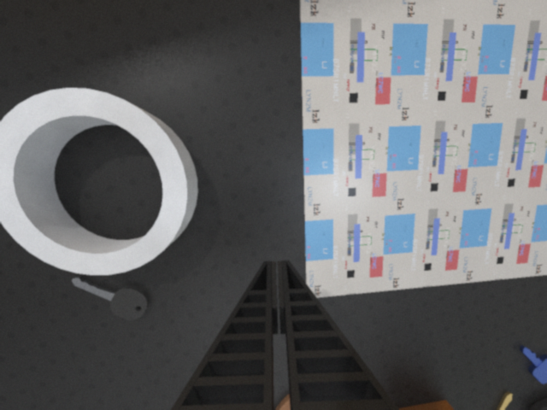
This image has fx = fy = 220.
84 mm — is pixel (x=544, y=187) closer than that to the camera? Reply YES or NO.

NO

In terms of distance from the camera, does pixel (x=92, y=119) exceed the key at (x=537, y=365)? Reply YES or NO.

NO

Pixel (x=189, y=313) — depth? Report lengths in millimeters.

around 162 mm

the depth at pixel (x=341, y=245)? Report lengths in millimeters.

around 165 mm

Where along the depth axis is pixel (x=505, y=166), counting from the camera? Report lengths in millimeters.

around 166 mm

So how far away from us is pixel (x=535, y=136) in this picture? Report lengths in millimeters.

around 164 mm

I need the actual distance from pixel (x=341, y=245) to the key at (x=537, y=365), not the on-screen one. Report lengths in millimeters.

around 227 mm

